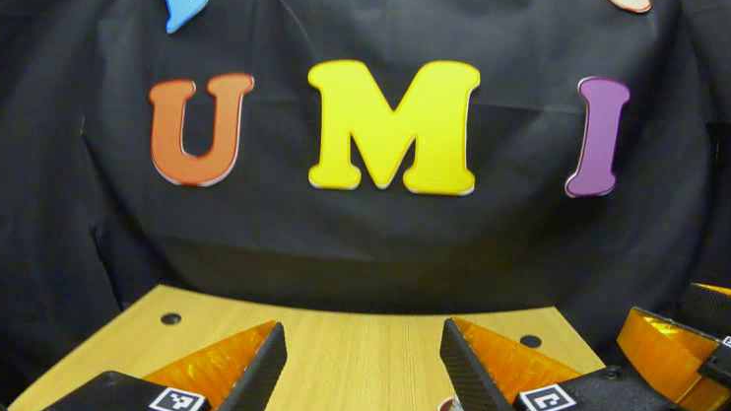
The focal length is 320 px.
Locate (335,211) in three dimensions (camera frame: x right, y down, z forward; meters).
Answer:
(-0.043, 0.010, 0.452)

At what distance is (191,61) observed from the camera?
0.377m

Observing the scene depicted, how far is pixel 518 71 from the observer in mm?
337

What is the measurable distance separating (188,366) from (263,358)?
0.032 meters

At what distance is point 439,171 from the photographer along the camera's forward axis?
0.413 m

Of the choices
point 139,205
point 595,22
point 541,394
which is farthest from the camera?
point 139,205

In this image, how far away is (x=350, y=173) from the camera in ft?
1.393

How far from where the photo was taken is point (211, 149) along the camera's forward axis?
0.430 m

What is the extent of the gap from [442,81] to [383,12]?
125 mm

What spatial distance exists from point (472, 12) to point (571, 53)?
151 mm

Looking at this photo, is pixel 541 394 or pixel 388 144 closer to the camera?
pixel 541 394

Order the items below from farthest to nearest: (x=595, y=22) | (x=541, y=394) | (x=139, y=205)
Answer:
(x=139, y=205)
(x=595, y=22)
(x=541, y=394)

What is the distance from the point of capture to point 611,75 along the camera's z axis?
323mm

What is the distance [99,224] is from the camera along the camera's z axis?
46.8 cm

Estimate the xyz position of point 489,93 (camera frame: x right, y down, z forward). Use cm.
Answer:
(15.9, -16.3, 35.9)

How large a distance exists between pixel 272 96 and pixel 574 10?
461 millimetres

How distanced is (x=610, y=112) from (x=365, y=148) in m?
0.377

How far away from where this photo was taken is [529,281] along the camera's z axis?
502mm

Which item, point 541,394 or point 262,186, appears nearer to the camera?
point 541,394

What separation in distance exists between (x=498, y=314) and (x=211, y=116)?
0.639 m

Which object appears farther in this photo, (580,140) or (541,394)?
(580,140)

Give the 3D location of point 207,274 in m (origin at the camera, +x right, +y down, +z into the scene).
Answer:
(-0.297, 0.149, 0.527)

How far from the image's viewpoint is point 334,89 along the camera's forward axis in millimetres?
381
